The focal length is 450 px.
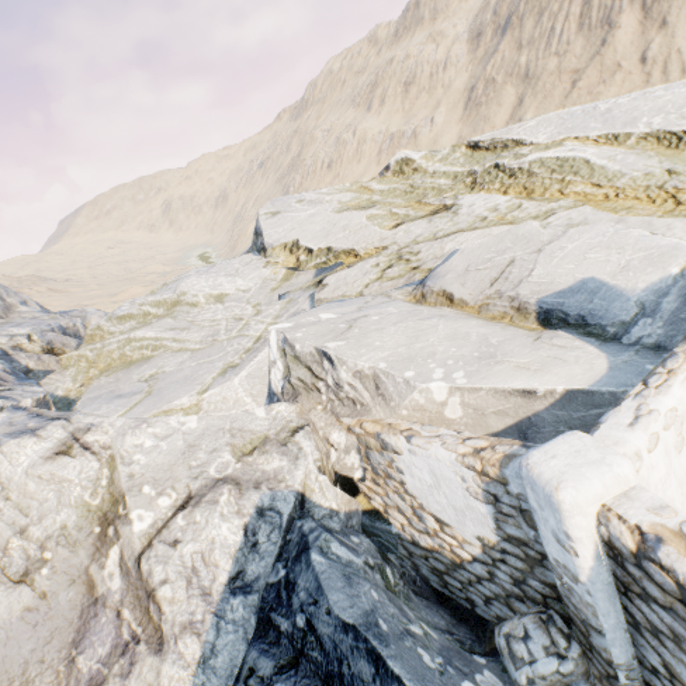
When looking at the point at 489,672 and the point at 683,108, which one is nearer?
the point at 489,672

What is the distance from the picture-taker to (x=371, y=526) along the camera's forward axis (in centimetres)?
733

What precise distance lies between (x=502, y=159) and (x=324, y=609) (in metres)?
12.5

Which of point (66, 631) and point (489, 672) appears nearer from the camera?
point (489, 672)

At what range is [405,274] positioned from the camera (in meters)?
11.0

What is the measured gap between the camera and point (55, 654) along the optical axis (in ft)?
18.3

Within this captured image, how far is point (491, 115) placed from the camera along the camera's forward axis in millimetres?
50810

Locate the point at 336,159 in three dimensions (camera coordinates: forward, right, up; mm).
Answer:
(73415, -1019, 30533)

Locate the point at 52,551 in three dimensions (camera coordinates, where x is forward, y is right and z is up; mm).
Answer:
(5984, -3786, -2711)

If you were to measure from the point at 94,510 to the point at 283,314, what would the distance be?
6538 millimetres

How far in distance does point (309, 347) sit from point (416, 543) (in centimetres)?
334

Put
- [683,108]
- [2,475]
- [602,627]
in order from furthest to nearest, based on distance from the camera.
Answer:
[683,108], [2,475], [602,627]

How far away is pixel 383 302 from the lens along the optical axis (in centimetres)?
861

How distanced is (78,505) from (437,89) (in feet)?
248

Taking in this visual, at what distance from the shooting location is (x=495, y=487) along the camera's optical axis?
4674 mm

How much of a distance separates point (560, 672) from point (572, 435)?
2334 millimetres

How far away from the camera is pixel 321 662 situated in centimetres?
450

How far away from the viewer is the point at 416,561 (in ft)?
23.6

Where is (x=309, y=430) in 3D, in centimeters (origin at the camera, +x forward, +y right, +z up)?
(669, -48, -128)

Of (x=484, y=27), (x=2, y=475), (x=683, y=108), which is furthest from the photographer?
(x=484, y=27)

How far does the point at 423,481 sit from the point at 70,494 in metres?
4.78

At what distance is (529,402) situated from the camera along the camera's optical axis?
5933mm

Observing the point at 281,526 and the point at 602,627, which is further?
the point at 281,526
